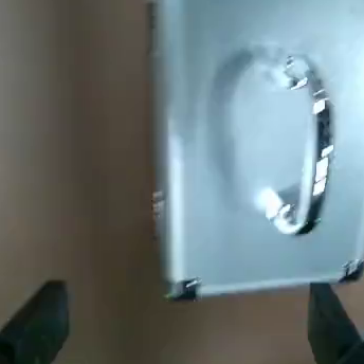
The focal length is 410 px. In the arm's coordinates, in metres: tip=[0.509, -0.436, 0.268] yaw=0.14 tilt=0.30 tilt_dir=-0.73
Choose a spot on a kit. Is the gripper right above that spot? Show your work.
Kit: pixel (279, 107)
Spot straight below the gripper: (166, 169)
Offset right in the image ≈ 0.073 m
Offset up in the image ≈ 0.039 m
Image right, in the arm's axes = (cos(yaw), sin(yaw)) = (cos(0.14), sin(0.14)) = (0.990, 0.140)
Image up, in the arm's axes = (-sin(yaw), cos(yaw)) = (-0.140, 0.990)
Move = offset right * image right + offset up * image up = 0.073 * (0.990, 0.140) + 0.039 * (-0.140, 0.990) = (0.067, 0.049) m
New position = tip + move = (0.509, -0.436) + (0.067, 0.049) = (0.576, -0.387) m
Distance to move = sqrt(0.067^2 + 0.049^2) = 0.083 m
Lined up (within 0.02 m)? 0.083 >= 0.02, so no
